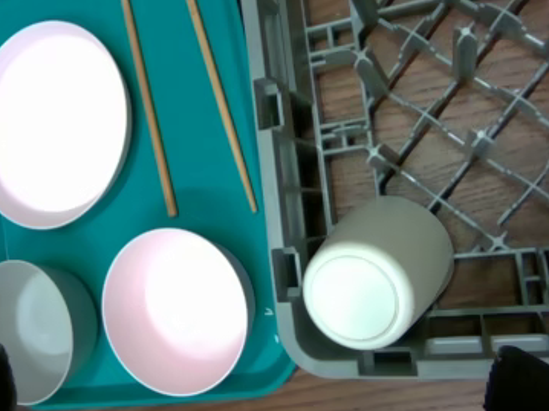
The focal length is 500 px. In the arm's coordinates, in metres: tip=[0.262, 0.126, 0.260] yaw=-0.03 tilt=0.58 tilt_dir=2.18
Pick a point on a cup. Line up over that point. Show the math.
Cup: at (375, 277)
Going straight down, the gripper lands at: (366, 271)
Gap right in the picture ≈ 0.004 m
Gap up in the picture ≈ -0.003 m
Picture right, in the arm's axes = (cos(yaw), sin(yaw)) = (cos(-0.03), sin(-0.03)) = (1.000, -0.030)
Picture up, in the arm's axes = (-sin(yaw), cos(yaw)) = (0.030, 1.000)
Move = gap right × picture right + gap up × picture up = 0.004 × (1.000, -0.030) + (-0.003) × (0.030, 1.000) = (0.004, -0.003) m
Target = tip + move = (0.262, 0.126) + (0.004, -0.003) = (0.266, 0.123) m
Distance to move = √(0.004² + (-0.003)²) = 0.005 m
Already lined up (within 0.02 m)? 0.005 < 0.02, so yes
